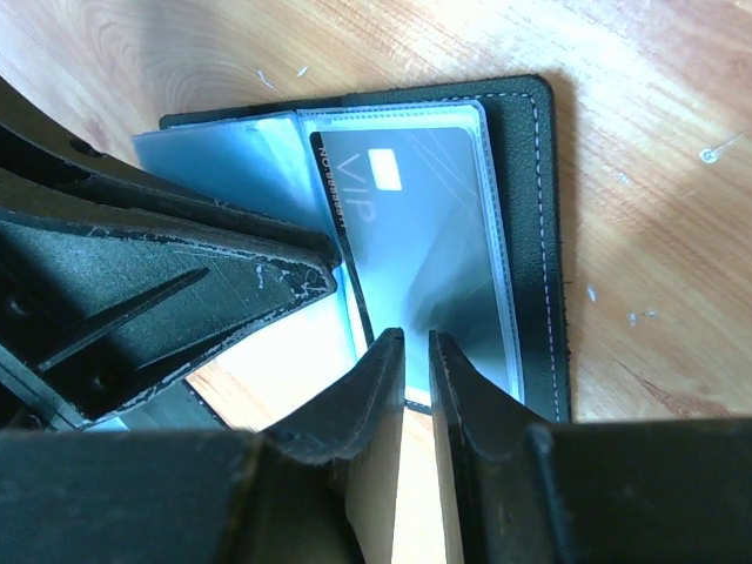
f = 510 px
[INFO] fingertips → the grey credit card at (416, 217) (millimetres): 37
